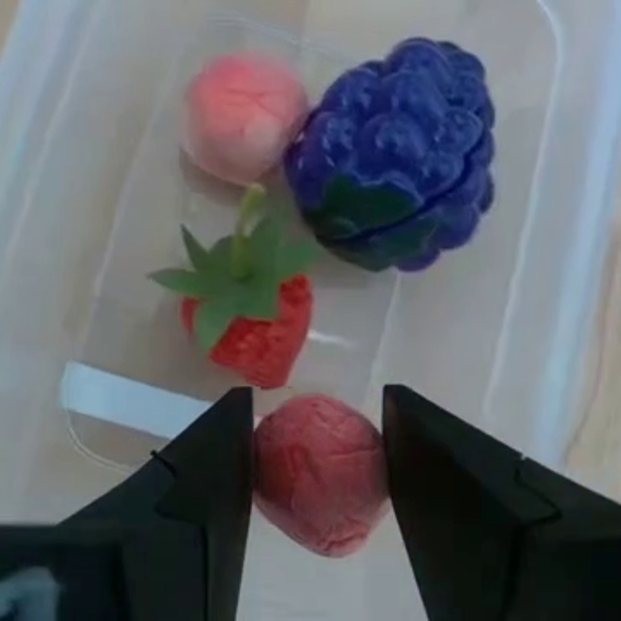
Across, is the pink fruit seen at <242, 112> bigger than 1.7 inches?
no
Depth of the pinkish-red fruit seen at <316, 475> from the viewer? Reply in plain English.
The distance between the lens and the pinkish-red fruit seen at <316, 475> is 3.7 inches.
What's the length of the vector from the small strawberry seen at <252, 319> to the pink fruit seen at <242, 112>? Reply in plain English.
As the crow flies, the small strawberry seen at <252, 319> to the pink fruit seen at <242, 112> is 1.9 inches.
